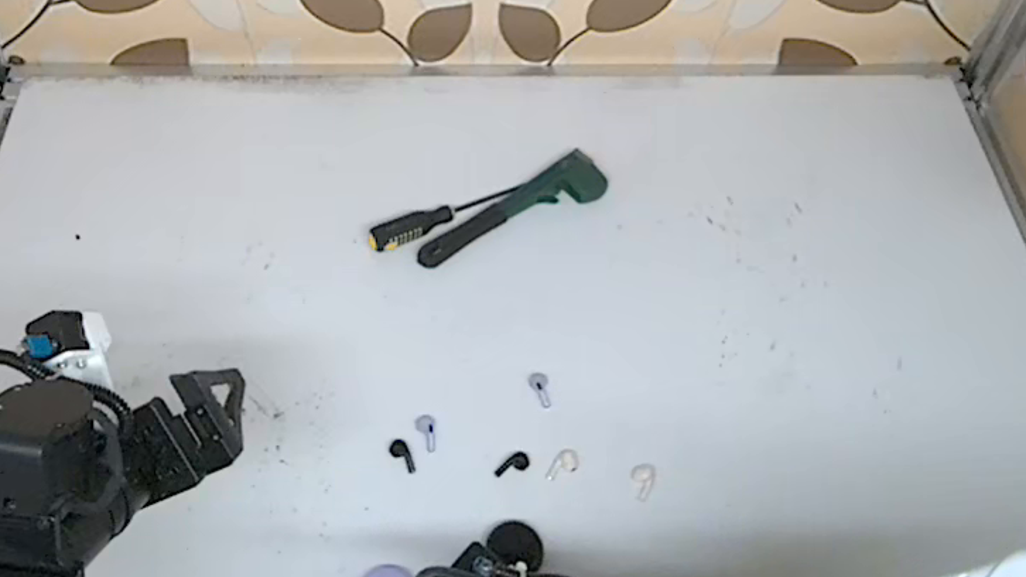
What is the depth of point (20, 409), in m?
0.585
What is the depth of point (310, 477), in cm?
92.1
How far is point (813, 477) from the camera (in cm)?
91.3
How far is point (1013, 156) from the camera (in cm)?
121.0
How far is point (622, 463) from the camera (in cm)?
91.2
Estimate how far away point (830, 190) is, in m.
1.111
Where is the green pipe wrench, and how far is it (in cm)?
(577, 177), 110.9 cm
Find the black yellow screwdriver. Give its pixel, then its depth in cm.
(383, 238), 105.1 cm
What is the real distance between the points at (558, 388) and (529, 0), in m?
0.456
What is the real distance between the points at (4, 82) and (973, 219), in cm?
110.6
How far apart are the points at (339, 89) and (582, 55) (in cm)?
29.3
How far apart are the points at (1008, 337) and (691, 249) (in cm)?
30.5
